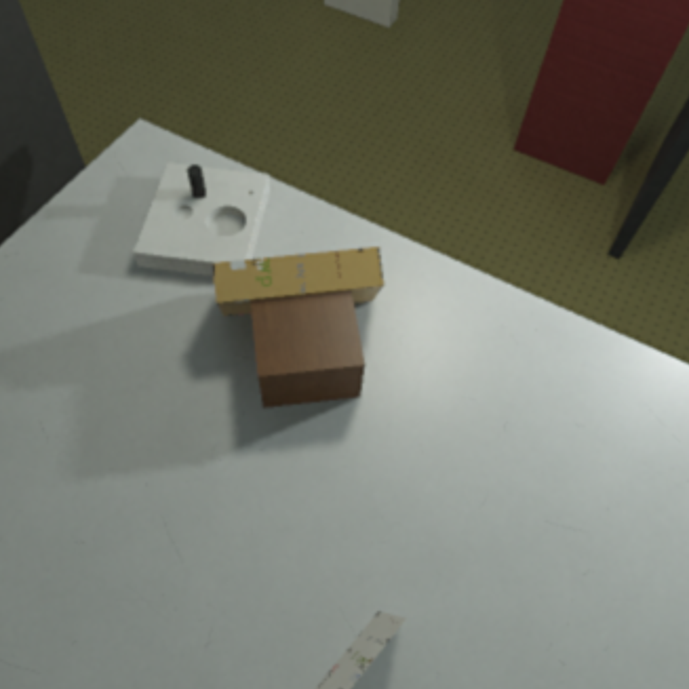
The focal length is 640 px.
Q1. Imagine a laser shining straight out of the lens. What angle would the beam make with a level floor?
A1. 58 degrees

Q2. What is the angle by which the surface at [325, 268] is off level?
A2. 25 degrees

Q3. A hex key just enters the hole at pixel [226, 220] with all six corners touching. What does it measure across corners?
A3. 4 centimeters

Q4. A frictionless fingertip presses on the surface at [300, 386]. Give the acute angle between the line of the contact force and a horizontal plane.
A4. 0 degrees

